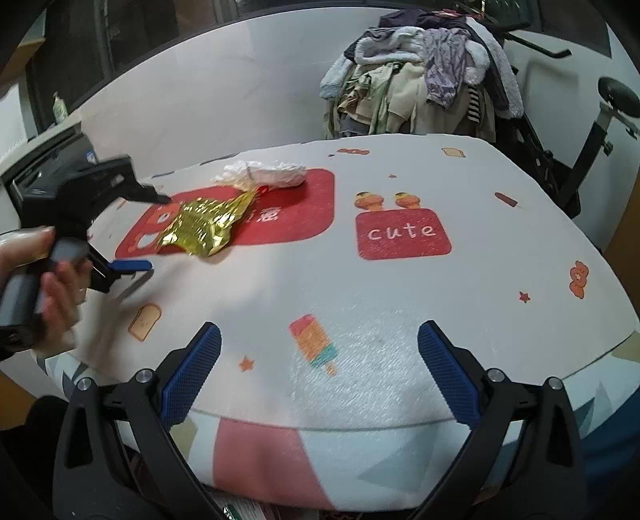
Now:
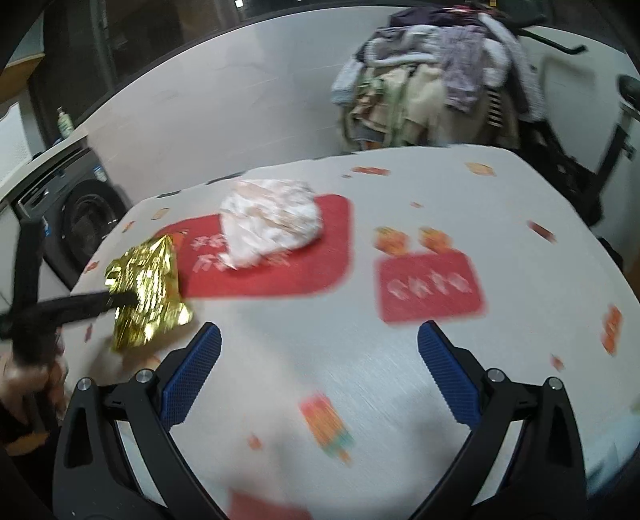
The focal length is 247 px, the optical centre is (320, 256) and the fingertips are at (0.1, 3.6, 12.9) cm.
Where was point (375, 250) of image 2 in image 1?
[355, 208]
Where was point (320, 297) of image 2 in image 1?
[305, 241]
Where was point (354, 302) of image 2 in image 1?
[336, 244]
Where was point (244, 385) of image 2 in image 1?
[237, 315]
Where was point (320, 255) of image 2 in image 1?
[306, 211]
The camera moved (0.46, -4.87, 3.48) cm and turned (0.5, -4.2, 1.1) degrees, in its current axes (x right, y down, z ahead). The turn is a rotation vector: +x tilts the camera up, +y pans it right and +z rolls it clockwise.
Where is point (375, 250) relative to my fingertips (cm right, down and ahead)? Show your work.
In image 1: (355, 208)
Lens distortion: small
With the camera's turn undone = (355, 208) rotated by (-0.5, 4.2, -1.1) degrees = (373, 209)
Shift in y = 209 - 250 = -41 px
Pixels from centre = 209 - 256 = -47 px
Depth = (focal length * move down - pixels from centre * move ahead) / shift = (247 * (-4.87) - (-47) * 3.48) / (-41) = (-1202.89 - (-163.56)) / (-41) = -1039.33 / (-41) = 25.3 cm
Right of the camera: about 5.8 cm
Down from the camera: about -0.7 cm
From the fingertips = (right, down, depth) - fingertips = (5.8, -0.7, 25.3) - (0.1, 3.6, 12.9) = (5.7, -4.3, 12.4) cm
Between the fingers? no
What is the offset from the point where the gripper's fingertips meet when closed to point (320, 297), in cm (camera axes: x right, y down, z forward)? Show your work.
In image 1: (305, 241)
Lens distortion: small
With the camera's turn undone = (305, 241) rotated by (-0.5, 4.2, -1.1) degrees = (323, 243)
Shift in y = 243 - 297 = -54 px
Pixels from centre = 243 - 256 = -13 px
Depth = (focal length * move down - pixels from centre * move ahead) / shift = (247 * (-4.87) - (-13) * 3.48) / (-54) = (-1202.89 - (-45.24)) / (-54) = -1157.65 / (-54) = 21.4 cm
Right of the camera = (x - centre x) * depth / focal length = (320 - 320) * 21.4 / 247 = 0.0 cm
Down from the camera = (y - centre y) * depth / focal length = (297 - 256) * 21.4 / 247 = 3.6 cm
From the fingertips = (right, down, depth) - fingertips = (0.0, 3.6, 21.4) - (0.1, 3.6, 12.9) = (-0.1, 0.0, 8.5) cm
Between the fingers? no
